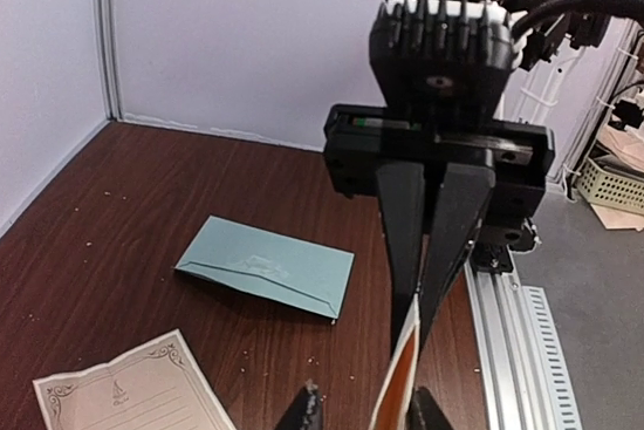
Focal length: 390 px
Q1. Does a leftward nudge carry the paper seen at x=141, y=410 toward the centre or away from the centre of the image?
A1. away from the centre

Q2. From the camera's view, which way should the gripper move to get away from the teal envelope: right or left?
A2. right

